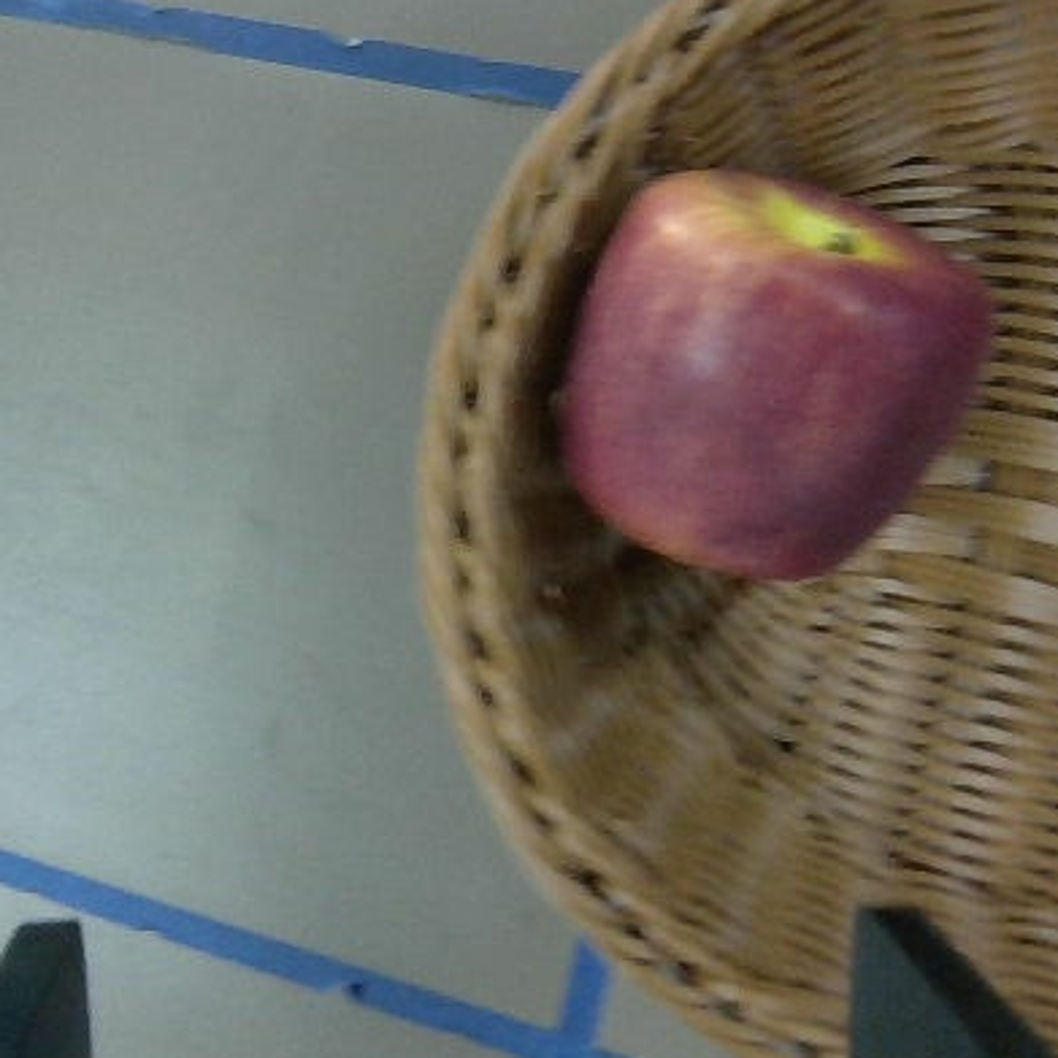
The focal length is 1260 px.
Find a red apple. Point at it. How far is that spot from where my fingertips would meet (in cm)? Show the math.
Where the fingertips would meet: pixel (460, 942), depth ≈ 16.0 cm
Red apple: pixel (780, 353), depth ≈ 22.1 cm
Ahead = object depth − fingertip depth = 22.1 − 16.0 = 6.1 cm
Right of the fingertips ≈ 6.1 cm
Down from the fingertips ≈ -8.2 cm
Straight-line distance = √(ahead² + right² + down²) = √(6.1² + 6.1² + (-8.2)²) = 11.9 cm
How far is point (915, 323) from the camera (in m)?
0.216
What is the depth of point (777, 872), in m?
0.276
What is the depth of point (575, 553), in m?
0.281
